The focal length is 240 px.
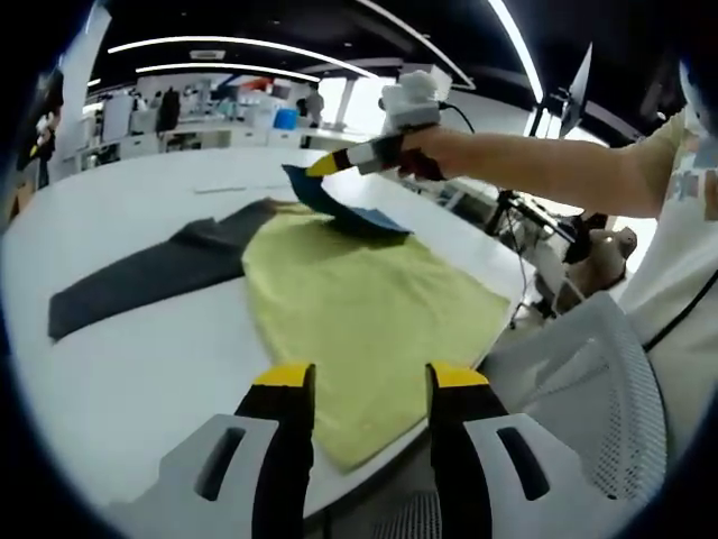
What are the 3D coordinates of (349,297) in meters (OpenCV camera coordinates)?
(-0.023, 0.039, 0.278)

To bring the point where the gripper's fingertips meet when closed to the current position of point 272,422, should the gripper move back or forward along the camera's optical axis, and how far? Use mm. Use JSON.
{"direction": "back", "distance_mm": 66}

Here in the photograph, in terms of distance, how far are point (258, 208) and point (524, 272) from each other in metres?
0.630

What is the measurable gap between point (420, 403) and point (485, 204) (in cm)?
267.7

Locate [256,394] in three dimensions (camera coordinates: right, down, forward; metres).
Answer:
(-0.044, 0.051, 0.075)

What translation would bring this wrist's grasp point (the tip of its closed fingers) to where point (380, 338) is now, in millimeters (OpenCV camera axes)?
(15, 27, 113)

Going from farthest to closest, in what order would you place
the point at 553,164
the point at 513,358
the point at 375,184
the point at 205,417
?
the point at 375,184, the point at 513,358, the point at 553,164, the point at 205,417

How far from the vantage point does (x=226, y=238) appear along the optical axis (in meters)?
0.292

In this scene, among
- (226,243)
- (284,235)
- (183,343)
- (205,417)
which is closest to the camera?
(205,417)

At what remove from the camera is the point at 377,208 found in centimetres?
58.6

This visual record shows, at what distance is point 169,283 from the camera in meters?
0.203

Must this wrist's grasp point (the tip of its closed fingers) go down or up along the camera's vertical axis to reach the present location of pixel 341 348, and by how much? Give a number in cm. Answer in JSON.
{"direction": "down", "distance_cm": 2.9}

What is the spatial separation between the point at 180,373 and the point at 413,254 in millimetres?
384

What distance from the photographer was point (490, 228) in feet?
3.097

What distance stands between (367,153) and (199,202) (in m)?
0.357

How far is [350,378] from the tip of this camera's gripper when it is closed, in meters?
0.082

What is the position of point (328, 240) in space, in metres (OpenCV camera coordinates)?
(-0.064, -0.036, 0.368)

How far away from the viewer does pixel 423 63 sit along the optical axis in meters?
3.302

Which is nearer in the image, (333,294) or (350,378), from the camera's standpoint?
(350,378)

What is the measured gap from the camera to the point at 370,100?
467.1 centimetres

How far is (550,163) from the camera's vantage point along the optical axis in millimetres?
192

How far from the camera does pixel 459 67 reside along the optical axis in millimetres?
3120

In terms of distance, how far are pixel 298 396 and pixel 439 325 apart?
0.763 feet

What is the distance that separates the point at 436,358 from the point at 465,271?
0.242 m

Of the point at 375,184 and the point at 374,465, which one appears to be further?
the point at 375,184

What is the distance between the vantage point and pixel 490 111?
371.4 cm

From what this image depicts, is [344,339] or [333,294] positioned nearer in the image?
[344,339]
